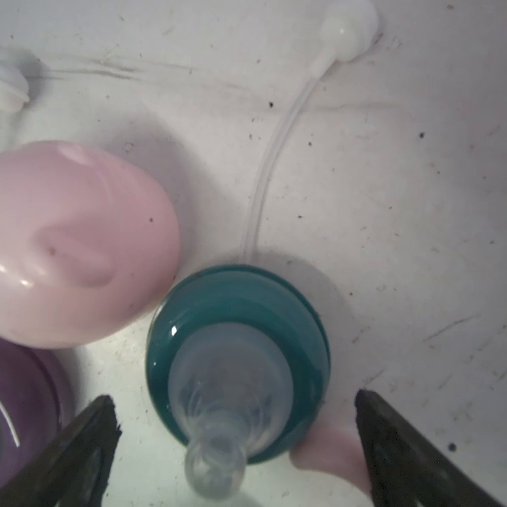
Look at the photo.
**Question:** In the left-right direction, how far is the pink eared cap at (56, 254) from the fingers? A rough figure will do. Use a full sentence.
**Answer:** Laterally, the pink eared cap at (56, 254) lies away from the gripper tips by 4 centimetres to the left.

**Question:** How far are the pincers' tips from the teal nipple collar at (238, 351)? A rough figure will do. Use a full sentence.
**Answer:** Distance from the claw tips to the teal nipple collar at (238, 351) is estimated at 2 centimetres.

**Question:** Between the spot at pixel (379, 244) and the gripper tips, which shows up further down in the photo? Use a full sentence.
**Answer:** The gripper tips are further down in the photo.

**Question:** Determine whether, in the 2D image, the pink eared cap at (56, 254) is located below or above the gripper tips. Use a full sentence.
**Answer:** In the 2D image, the pink eared cap at (56, 254) is above the gripper tips.

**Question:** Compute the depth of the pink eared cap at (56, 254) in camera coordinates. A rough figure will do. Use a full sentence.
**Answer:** The estimated depth of the pink eared cap at (56, 254) from the camera is 7 centimetres.

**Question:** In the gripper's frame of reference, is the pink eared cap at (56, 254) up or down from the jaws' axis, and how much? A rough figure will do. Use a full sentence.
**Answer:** According to the wrist camera, the pink eared cap at (56, 254) sits relative to the claw's center line at 5 centimetres up.

